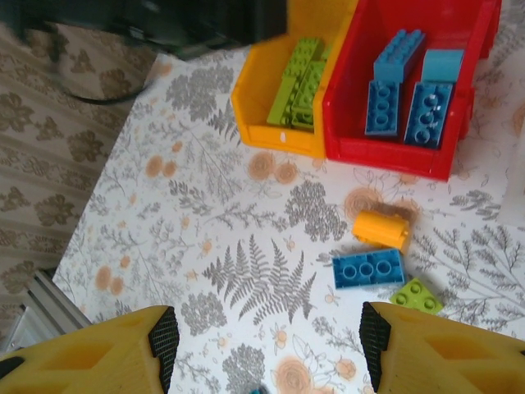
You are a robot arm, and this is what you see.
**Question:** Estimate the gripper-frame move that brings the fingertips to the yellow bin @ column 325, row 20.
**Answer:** Right: 0.074 m / up: 0.103 m / forward: 0.367 m

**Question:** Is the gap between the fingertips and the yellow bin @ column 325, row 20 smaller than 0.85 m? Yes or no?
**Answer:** Yes

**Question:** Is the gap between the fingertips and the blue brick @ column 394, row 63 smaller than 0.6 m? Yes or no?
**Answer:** Yes

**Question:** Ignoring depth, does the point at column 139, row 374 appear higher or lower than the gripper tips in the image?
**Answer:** Lower

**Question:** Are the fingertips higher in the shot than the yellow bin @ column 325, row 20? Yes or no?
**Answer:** No

